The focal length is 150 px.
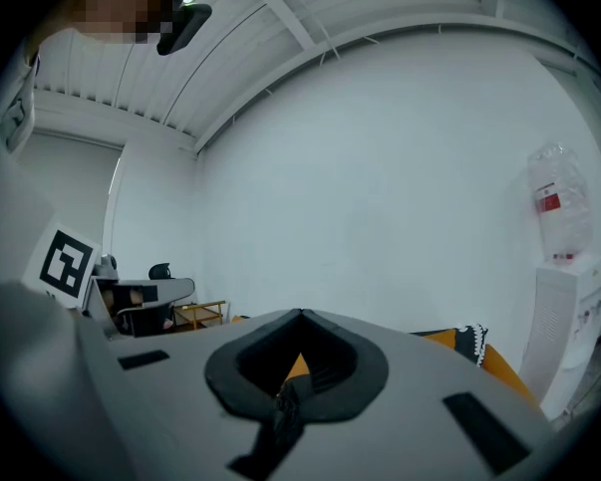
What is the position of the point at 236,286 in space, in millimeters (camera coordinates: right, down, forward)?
(-539, 389, 1192)

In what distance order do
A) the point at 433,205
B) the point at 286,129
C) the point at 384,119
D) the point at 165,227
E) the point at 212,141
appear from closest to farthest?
the point at 433,205 < the point at 384,119 < the point at 286,129 < the point at 165,227 < the point at 212,141

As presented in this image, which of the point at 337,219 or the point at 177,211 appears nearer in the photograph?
the point at 337,219

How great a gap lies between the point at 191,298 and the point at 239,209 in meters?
1.24

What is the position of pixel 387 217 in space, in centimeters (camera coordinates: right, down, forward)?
(41.1, -10.8, 64.8)

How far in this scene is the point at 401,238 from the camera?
0.61 metres

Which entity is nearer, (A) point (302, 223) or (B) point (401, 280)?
(B) point (401, 280)

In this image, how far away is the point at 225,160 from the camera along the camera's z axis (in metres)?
1.43

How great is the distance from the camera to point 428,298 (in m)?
0.52

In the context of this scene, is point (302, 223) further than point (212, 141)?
No

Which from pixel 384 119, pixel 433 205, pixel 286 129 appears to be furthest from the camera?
pixel 286 129

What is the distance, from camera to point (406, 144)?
594mm

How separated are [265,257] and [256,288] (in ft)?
0.83

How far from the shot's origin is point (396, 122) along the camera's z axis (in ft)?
2.01

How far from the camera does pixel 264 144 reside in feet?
3.68

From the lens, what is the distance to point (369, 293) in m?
0.67

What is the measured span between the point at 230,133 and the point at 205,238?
125.7 cm

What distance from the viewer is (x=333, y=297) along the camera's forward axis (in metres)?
0.76

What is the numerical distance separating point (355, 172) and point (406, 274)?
1.872 feet

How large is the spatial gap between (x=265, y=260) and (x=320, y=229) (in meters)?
0.45

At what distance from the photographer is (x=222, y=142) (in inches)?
60.17

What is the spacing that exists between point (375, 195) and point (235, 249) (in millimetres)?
1104

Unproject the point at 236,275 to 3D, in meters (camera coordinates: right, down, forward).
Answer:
(-0.536, 0.294, 1.197)
